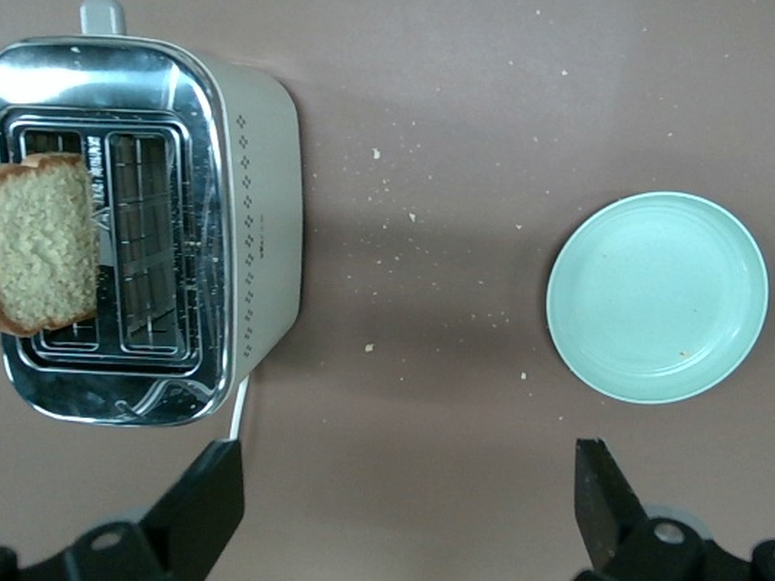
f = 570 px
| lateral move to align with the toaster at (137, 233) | left by 19 centimetres |
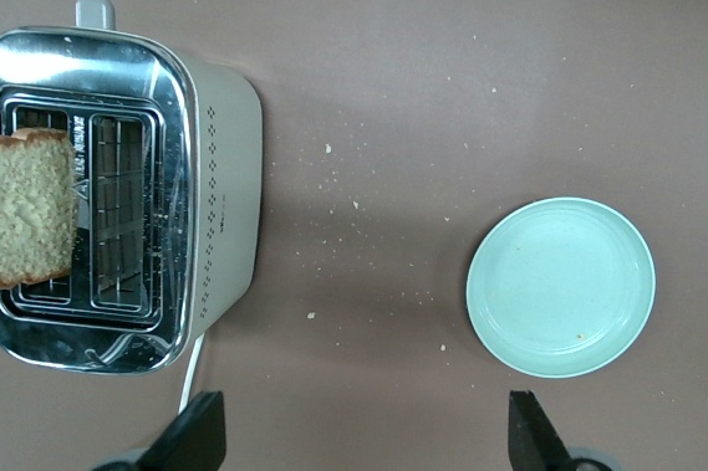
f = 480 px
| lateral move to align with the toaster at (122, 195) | left by 20 centimetres |
